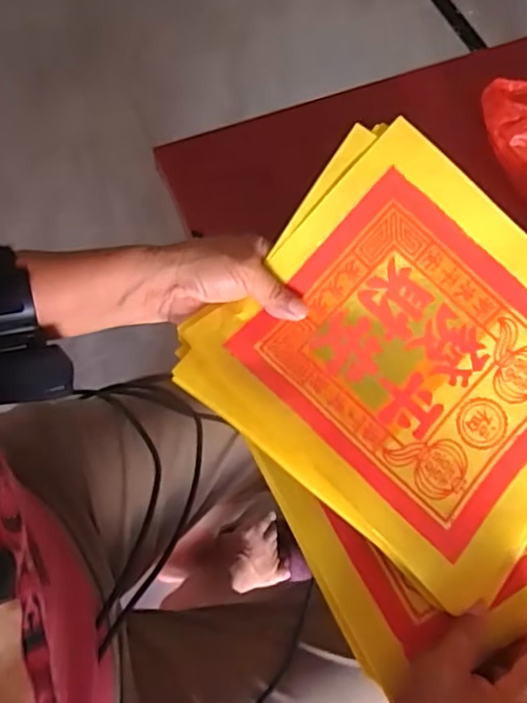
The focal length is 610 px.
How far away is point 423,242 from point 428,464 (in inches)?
6.10

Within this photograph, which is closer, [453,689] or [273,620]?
[453,689]

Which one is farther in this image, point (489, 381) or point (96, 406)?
point (96, 406)

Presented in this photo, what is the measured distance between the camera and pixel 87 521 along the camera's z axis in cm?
49.4

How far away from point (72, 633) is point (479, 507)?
0.875 feet

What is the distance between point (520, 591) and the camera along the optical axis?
16.20 inches

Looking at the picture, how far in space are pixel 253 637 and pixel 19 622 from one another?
0.248 m

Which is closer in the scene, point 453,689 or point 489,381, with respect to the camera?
point 453,689

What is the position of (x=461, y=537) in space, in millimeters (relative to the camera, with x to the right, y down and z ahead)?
(131, 122, 404)

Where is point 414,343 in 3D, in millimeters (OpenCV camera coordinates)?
(109, -6, 437)

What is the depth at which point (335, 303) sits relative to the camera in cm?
44.1

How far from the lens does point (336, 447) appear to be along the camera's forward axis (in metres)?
0.413

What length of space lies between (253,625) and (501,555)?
0.213m

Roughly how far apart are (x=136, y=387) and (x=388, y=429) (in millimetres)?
267

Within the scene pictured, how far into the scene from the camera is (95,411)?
0.545 m

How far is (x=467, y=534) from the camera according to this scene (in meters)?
0.405

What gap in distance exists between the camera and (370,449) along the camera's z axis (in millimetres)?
417

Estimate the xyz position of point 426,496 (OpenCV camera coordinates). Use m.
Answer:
(0.111, 0.098, 0.413)

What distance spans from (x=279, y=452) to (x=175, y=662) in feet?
0.691

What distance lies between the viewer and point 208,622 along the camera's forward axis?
1.697 feet

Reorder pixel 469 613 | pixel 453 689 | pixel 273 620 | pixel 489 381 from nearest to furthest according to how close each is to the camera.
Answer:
pixel 453 689 → pixel 469 613 → pixel 489 381 → pixel 273 620

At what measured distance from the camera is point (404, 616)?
40.8cm

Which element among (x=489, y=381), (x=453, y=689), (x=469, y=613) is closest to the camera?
(x=453, y=689)
